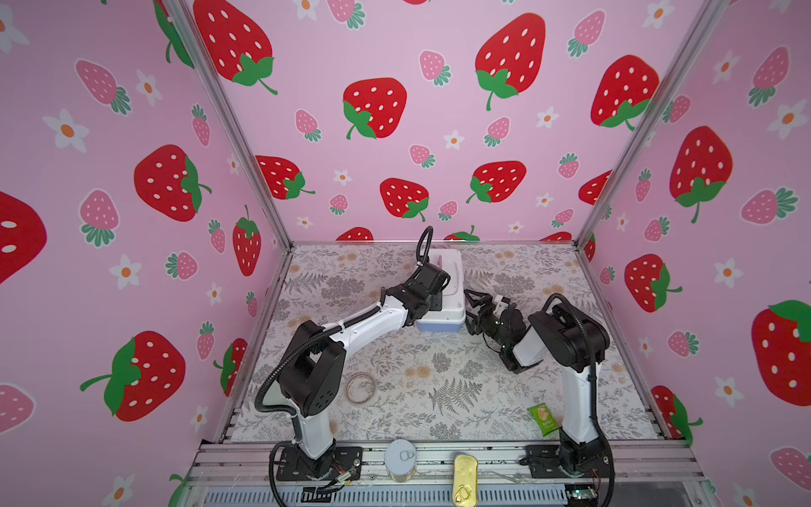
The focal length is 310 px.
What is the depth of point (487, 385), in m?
0.884
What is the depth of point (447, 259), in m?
1.011
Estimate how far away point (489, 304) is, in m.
0.913
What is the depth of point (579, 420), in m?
0.628
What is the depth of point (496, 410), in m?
0.840
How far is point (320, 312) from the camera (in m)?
1.038
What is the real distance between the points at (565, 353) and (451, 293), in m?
0.417
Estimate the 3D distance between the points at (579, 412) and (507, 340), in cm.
26.2
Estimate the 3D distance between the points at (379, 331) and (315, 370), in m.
0.145
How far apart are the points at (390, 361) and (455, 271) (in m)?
0.348
